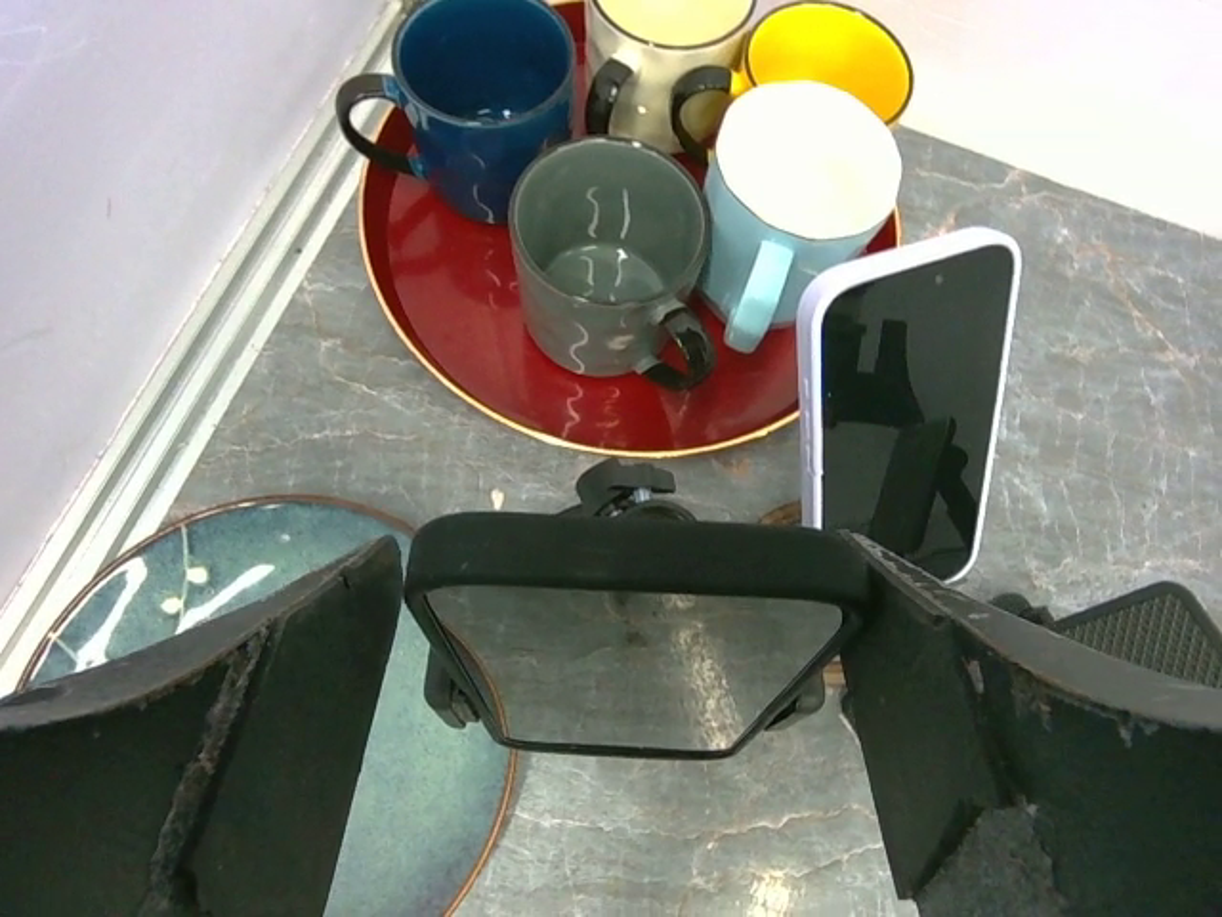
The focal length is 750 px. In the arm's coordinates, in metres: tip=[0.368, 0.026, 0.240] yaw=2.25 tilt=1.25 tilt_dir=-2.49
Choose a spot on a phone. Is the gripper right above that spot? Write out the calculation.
Phone: pixel (905, 329)
Going straight down, the gripper lands at: (613, 555)
Gap right in the image: about 0.096 m
Gap up in the image: about 0.087 m
Image right, in the arm's axes = (cos(yaw), sin(yaw)) = (cos(2.25), sin(2.25)) = (-0.628, 0.778)
Image up, in the arm's axes = (-sin(yaw), cos(yaw)) = (-0.778, -0.628)
Move = gap right * image right + gap up * image up = 0.096 * (-0.628, 0.778) + 0.087 * (-0.778, -0.628) = (-0.128, 0.020) m
New position = tip + move = (0.368, 0.026) + (-0.128, 0.020) = (0.240, 0.046) m
Length of the move = sqrt((-0.128)^2 + 0.020^2) = 0.130 m
Lined up (within 0.02 m)? 0.130 >= 0.02, so no
